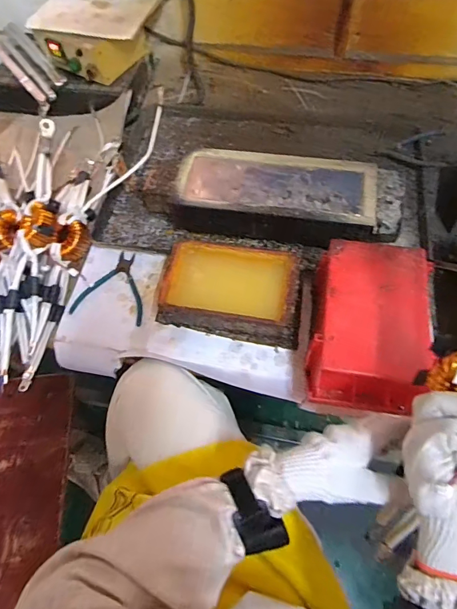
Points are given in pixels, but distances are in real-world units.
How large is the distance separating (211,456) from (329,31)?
980 mm

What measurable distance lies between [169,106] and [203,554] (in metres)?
0.927

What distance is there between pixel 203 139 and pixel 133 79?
24.3cm

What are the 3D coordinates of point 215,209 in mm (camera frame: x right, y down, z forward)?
(-21, -157, 680)

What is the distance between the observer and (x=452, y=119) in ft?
3.100

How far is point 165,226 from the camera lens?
0.776m

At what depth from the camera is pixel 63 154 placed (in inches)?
36.52

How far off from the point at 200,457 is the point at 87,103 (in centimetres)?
83.9

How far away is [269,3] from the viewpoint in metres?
0.937

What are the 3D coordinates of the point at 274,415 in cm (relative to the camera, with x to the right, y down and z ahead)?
(16.1, 38.7, 143.0)

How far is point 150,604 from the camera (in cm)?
34.2

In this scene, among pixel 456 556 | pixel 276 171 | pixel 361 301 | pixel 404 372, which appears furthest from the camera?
pixel 276 171

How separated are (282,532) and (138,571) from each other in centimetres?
15.6

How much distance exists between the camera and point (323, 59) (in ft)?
3.314

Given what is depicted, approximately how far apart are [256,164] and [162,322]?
1.084 ft

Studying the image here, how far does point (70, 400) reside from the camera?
74.0 cm

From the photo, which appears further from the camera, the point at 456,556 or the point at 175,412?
the point at 175,412

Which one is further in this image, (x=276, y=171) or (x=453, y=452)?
(x=276, y=171)

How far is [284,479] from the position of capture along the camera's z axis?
382 mm

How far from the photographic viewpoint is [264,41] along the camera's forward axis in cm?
99.9

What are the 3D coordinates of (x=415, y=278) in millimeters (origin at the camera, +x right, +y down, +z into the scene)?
(260, -36, 569)

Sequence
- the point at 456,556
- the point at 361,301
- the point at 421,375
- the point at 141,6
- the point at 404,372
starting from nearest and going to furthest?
the point at 456,556 → the point at 421,375 → the point at 404,372 → the point at 361,301 → the point at 141,6

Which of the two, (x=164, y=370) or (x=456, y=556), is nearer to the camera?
(x=456, y=556)
